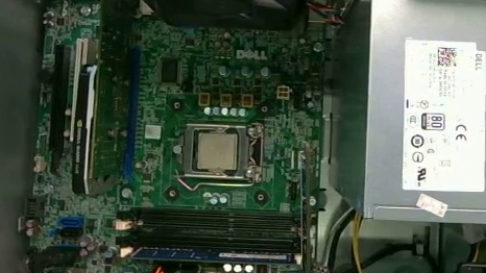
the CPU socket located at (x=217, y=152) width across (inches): 1.8
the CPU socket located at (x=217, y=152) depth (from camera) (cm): 34.7
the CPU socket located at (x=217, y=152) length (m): 0.066
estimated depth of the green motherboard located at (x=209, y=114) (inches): 13.8
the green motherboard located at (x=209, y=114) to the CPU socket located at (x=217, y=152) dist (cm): 3.3
